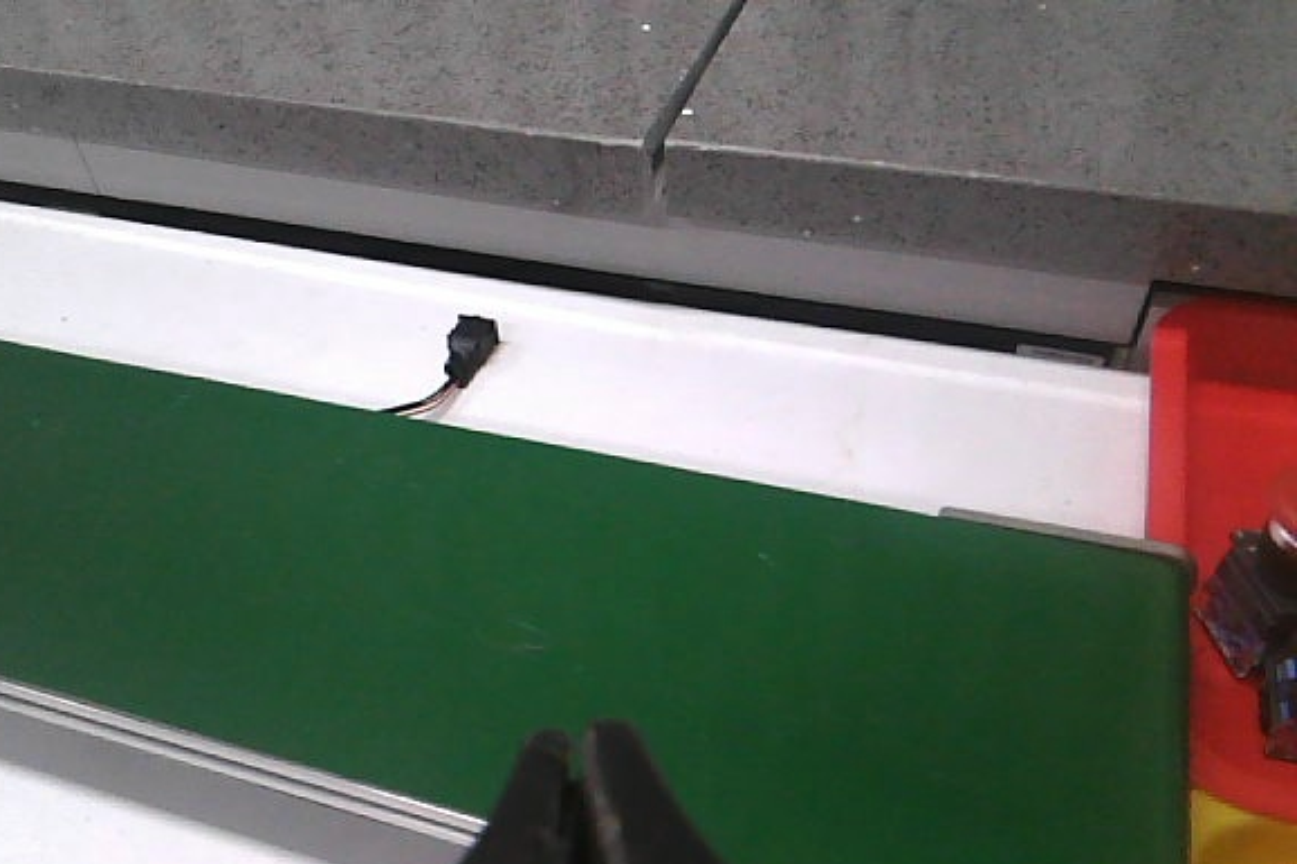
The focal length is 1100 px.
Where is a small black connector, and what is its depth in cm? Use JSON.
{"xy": [476, 335], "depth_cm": 55.3}
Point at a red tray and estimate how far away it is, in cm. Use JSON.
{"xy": [1224, 353], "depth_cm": 48.8}
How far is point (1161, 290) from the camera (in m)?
0.489
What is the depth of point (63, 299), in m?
0.629
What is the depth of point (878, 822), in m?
0.305
